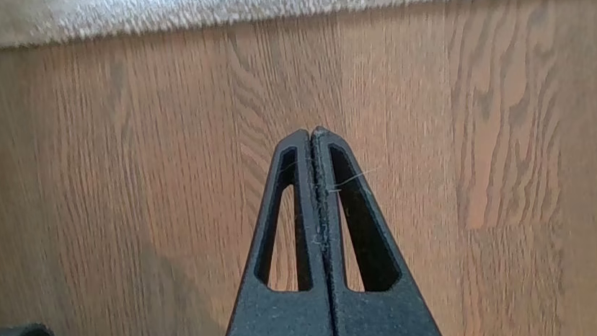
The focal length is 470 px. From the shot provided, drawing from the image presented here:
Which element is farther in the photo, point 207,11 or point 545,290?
point 545,290

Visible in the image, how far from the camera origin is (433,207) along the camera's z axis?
559mm

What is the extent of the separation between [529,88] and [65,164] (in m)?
0.556

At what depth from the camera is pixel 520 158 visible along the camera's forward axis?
557 mm

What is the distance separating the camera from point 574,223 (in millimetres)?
570

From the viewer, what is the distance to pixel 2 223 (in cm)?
55.2

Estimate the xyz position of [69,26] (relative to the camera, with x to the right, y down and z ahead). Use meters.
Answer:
(-0.262, -0.162, 0.513)

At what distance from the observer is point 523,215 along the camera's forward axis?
565 mm

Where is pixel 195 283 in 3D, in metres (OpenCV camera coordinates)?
(-0.128, 0.143, 0.566)

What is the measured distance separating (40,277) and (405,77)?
50.8cm

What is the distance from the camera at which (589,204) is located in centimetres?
56.9

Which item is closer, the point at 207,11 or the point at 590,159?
the point at 207,11

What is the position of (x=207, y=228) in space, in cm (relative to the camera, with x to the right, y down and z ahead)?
(-11.2, 7.4, 55.9)

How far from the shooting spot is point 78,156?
0.545 meters

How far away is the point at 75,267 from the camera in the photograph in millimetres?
562

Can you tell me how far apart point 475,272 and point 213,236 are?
0.319 m

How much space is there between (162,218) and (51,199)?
0.455 feet

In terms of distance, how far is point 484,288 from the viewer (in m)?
0.572

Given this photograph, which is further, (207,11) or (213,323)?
(213,323)

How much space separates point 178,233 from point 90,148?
0.486 feet

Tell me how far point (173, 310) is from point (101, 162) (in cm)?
20.3
